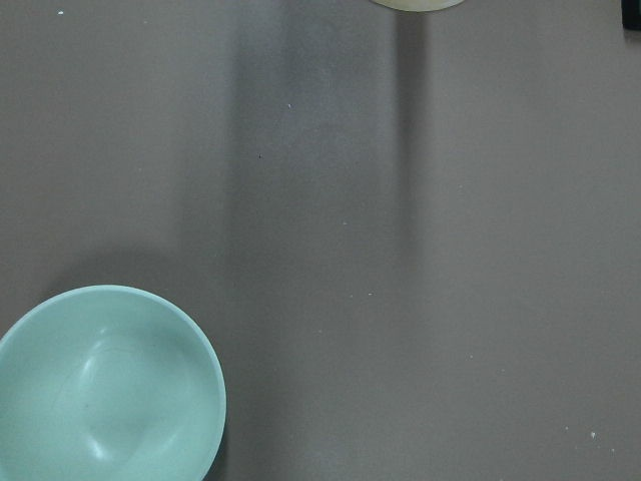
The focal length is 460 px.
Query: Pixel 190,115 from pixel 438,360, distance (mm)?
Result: 247 millimeters
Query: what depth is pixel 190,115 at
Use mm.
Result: 334 millimeters
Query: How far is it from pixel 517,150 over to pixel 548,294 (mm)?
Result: 107 millimeters
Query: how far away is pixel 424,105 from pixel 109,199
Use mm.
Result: 237 millimeters
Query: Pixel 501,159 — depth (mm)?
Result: 341 millimeters
